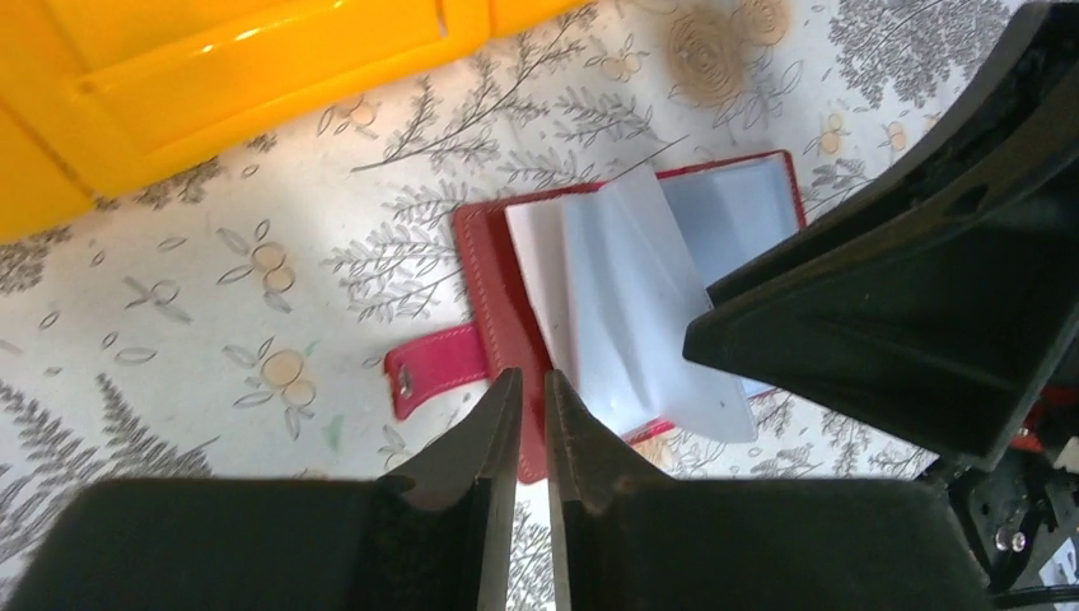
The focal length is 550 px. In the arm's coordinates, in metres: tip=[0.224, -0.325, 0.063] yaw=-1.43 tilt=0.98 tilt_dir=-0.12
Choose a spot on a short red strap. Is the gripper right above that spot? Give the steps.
Short red strap: pixel (433, 368)
Where the gripper would land: (482, 370)
Gap right in the image ~ -0.018 m
Gap up in the image ~ 0.001 m
Image right, in the arm's axes = (cos(yaw), sin(yaw)) = (cos(-1.43), sin(-1.43)) = (0.140, -0.990)
Image up, in the arm's axes = (-sin(yaw), cos(yaw)) = (0.990, 0.140)
Move = gap right * image right + gap up * image up = -0.018 * (0.140, -0.990) + 0.001 * (0.990, 0.140) = (-0.002, 0.018) m
New position = tip + move = (0.224, -0.325) + (-0.002, 0.018) = (0.222, -0.307) m
Distance to move = sqrt((-0.002)**2 + 0.018**2) = 0.018 m
Lined up (within 0.02 m)? 0.018 < 0.02, so yes
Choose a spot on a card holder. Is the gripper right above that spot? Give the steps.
Card holder: pixel (491, 287)
Where the gripper would land: (482, 370)
Gap right in the image ~ 0.001 m
Gap up in the image ~ 0.030 m
Image right, in the arm's axes = (cos(yaw), sin(yaw)) = (cos(-1.43), sin(-1.43)) = (0.140, -0.990)
Image up, in the arm's axes = (-sin(yaw), cos(yaw)) = (0.990, 0.140)
Move = gap right * image right + gap up * image up = 0.001 * (0.140, -0.990) + 0.030 * (0.990, 0.140) = (0.030, 0.003) m
New position = tip + move = (0.224, -0.325) + (0.030, 0.003) = (0.254, -0.322) m
Distance to move = sqrt(0.030**2 + 0.003**2) = 0.030 m
Lined up (within 0.02 m)? 0.030 >= 0.02, so no
